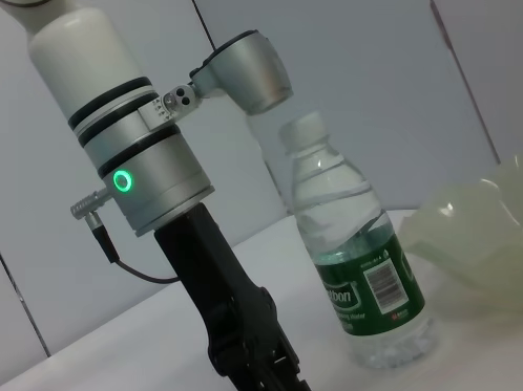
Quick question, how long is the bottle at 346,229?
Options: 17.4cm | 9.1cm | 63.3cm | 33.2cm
17.4cm
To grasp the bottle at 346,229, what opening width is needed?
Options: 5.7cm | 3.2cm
5.7cm
